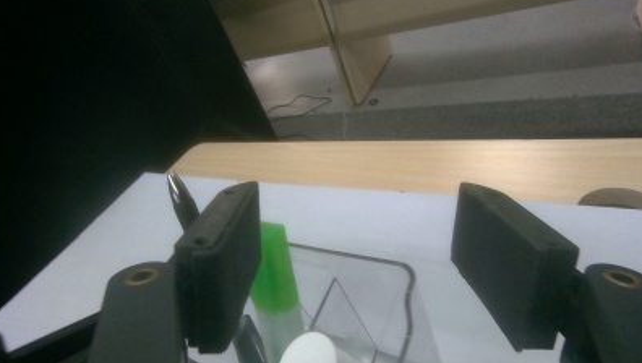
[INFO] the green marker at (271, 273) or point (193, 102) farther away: point (193, 102)
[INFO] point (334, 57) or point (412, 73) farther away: point (412, 73)
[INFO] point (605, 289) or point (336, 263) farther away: point (336, 263)
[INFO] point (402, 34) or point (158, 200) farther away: point (402, 34)
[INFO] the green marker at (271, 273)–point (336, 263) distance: 127 mm
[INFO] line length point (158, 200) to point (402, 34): 2175 mm
